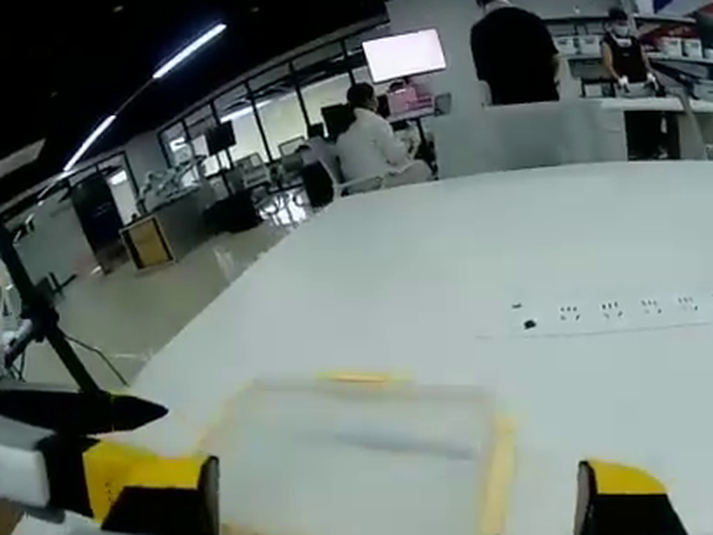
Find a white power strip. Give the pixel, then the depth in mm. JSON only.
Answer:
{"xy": [619, 309], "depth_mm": 280}

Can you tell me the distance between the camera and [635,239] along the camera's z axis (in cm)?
37.3

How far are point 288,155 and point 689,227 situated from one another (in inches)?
190.31

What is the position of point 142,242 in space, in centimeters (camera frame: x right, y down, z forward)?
(-283.7, -35.0, 428.7)

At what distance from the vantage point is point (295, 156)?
4.685m

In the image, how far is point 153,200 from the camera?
457.0 centimetres

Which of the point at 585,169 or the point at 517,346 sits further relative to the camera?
the point at 585,169

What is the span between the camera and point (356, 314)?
428mm

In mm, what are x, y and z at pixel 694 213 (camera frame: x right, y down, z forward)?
(505, -92, 377)

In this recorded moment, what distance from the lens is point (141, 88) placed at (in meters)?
4.007

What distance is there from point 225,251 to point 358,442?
3884 mm

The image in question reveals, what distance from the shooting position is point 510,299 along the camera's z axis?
355 millimetres

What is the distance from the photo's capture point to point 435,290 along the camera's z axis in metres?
0.420

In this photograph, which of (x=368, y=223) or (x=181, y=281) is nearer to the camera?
(x=368, y=223)

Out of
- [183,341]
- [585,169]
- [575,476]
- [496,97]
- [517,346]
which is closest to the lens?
[575,476]

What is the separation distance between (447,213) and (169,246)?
428.6cm

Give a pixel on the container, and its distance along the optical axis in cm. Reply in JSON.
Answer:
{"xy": [356, 476], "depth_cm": 22.7}

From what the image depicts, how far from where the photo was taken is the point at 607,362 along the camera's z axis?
23.4 centimetres

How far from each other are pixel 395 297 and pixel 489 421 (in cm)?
22.2
